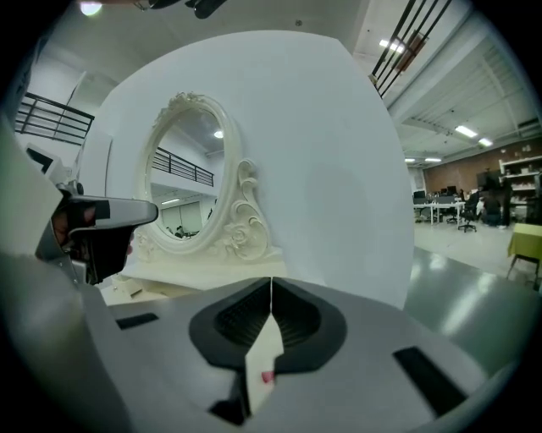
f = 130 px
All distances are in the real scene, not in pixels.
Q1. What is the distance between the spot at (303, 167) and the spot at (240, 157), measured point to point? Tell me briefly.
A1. It comes to 0.195 metres.

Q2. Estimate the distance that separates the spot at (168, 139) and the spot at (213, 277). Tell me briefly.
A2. Roughly 0.616 metres.

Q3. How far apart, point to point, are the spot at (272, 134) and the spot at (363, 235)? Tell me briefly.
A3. That's roughly 0.442 metres.

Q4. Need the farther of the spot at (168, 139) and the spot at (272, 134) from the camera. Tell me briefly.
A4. Probably the spot at (168, 139).

